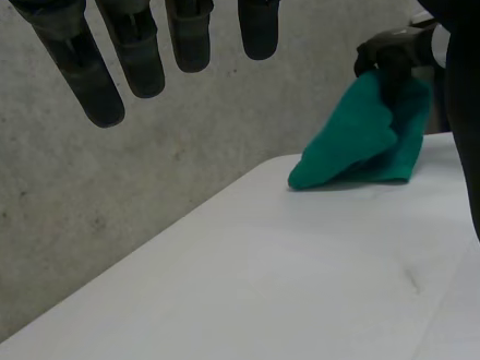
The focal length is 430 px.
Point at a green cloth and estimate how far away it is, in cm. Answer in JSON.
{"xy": [370, 143], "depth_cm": 61.3}
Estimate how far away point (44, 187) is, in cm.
63.4
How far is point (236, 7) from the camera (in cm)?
92.4
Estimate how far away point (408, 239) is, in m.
0.466
